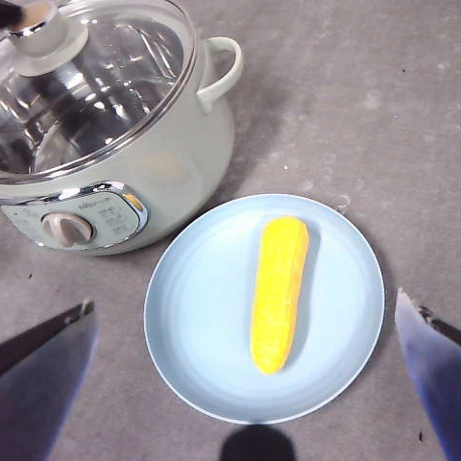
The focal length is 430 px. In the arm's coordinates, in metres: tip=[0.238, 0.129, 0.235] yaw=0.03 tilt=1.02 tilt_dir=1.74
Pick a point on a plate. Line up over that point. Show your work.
Plate: pixel (196, 307)
Where the gripper would land: (311, 446)
Error right in the image ≈ -0.092 m
Error up in the image ≈ 0.111 m
Image right, in the arm's axes = (cos(yaw), sin(yaw)) = (cos(0.03), sin(0.03)) = (1.000, 0.030)
Image up, in the arm's axes = (-sin(yaw), cos(yaw)) = (-0.030, 1.000)
Move = error right * image right + error up * image up = -0.092 * (1.000, 0.030) + 0.111 * (-0.030, 1.000) = (-0.095, 0.108) m
Goal = tip + move = (0.238, 0.129) + (-0.095, 0.108) = (0.143, 0.237) m
Length of the move = sqrt((-0.095)^2 + 0.108^2) = 0.144 m
Lined up already (within 0.02 m)? 0.144 >= 0.02, so no
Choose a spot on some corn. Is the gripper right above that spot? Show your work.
Corn: pixel (279, 293)
Where the gripper would land: (311, 446)
Error right in the image ≈ -0.015 m
Error up in the image ≈ 0.102 m
Image right, in the arm's axes = (cos(yaw), sin(yaw)) = (cos(0.03), sin(0.03)) = (1.000, 0.030)
Image up, in the arm's axes = (-sin(yaw), cos(yaw)) = (-0.030, 1.000)
Move = error right * image right + error up * image up = -0.015 * (1.000, 0.030) + 0.102 * (-0.030, 1.000) = (-0.018, 0.102) m
Goal = tip + move = (0.238, 0.129) + (-0.018, 0.102) = (0.220, 0.231) m
Length of the move = sqrt((-0.018)^2 + 0.102^2) = 0.104 m
Lined up (within 0.02 m)? 0.104 >= 0.02, so no
